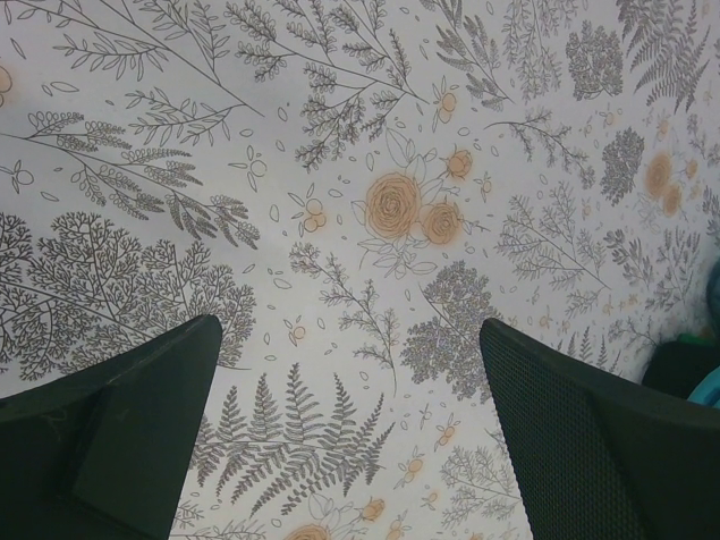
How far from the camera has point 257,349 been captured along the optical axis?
244 mm

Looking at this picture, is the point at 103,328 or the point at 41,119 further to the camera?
the point at 103,328

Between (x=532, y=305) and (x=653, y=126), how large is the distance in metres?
0.190

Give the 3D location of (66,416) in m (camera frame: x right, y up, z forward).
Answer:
(-0.048, -0.024, 0.070)

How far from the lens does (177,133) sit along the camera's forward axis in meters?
0.198

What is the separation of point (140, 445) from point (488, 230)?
264 mm

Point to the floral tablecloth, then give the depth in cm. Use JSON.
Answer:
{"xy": [360, 225], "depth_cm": 25.8}

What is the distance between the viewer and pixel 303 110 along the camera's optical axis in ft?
0.738

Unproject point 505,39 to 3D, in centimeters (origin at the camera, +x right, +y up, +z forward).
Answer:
(9.1, 14.4, 27.9)

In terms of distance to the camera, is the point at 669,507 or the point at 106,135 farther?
the point at 106,135

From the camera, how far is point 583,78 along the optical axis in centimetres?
32.4

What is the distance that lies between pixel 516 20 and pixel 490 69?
3.6 centimetres

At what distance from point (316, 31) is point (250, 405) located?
20.1 centimetres

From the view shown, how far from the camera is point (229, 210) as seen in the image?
218 mm

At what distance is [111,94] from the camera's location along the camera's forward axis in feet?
0.597

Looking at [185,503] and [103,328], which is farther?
[185,503]

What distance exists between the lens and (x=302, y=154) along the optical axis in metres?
0.230

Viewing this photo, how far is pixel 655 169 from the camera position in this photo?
1.311 feet
